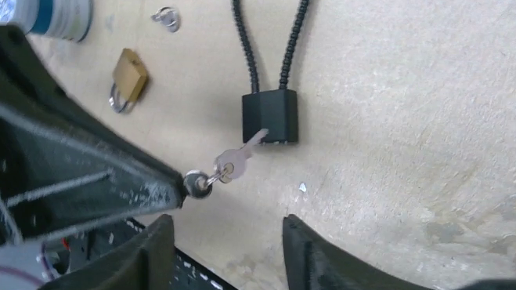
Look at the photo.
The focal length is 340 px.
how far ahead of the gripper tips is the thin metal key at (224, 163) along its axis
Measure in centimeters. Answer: 3.2
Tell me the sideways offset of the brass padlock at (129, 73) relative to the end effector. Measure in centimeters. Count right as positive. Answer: -8.8
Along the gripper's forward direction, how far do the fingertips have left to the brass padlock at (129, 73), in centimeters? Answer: 18.1
